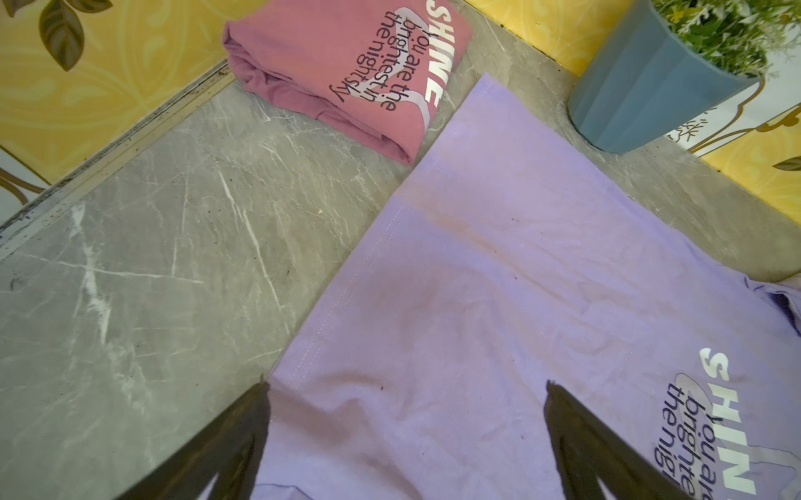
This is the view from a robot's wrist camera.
For alignment with the potted plant at (x=682, y=53), how should the TCP move sideways and vertically in the tool frame? Answer in cm. Use a full sentence.
You point straight at the potted plant at (x=682, y=53) after moving 24.5 centimeters right and 11.7 centimeters up.

If I wanted my jaws lined up with the blue-grey ribbed pot at (x=646, y=86), how far would I slide sideways? Answer in cm. Use a full sentence.
The arm's lateral step to align the jaws with the blue-grey ribbed pot at (x=646, y=86) is 24.1 centimeters right.

How much higher or lower than the tool line is the blue-grey ribbed pot at (x=646, y=86), as seen by the wrist camera? Answer in cm. Use a full sentence.
In the wrist view, the vertical jog that puts the tool tip in line with the blue-grey ribbed pot at (x=646, y=86) is 9.3 centimeters up.

For alignment with the lavender t-shirt at (x=513, y=280), would you move the gripper left or right? Use a full sentence.
To grasp the lavender t-shirt at (x=513, y=280), the jaws have to slide right.

How far into the scene is the potted plant at (x=682, y=53), counting from the camera? Answer in cm. Use a full sentence.
The potted plant at (x=682, y=53) lies at roughly 24.4 centimeters from the camera.

Moving forward 14 centimeters along where it's aimed, does the hand stay short of the blue-grey ribbed pot at (x=646, y=86)? (yes/no)
Yes

